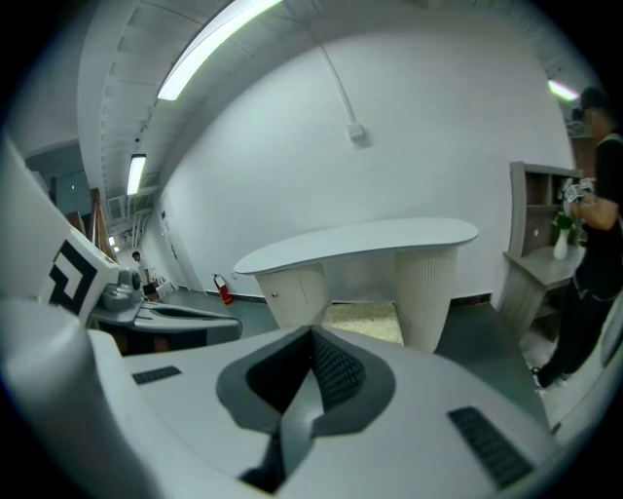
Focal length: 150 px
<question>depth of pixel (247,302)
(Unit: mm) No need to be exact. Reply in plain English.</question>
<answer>1825 millimetres, roughly.</answer>
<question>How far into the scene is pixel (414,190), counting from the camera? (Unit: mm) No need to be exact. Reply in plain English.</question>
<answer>About 814 millimetres.</answer>
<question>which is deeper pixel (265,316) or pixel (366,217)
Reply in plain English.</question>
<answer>Pixel (265,316) sits farther back.</answer>
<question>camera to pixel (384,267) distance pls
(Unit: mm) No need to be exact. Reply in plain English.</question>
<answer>1046 millimetres, roughly.</answer>
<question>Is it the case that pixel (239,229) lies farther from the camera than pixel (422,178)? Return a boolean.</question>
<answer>true</answer>
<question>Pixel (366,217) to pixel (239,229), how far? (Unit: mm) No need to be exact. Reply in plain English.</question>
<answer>roughly 1302 millimetres</answer>
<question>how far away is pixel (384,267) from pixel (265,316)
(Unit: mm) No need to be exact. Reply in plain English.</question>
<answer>Straight line: 1280 millimetres.</answer>
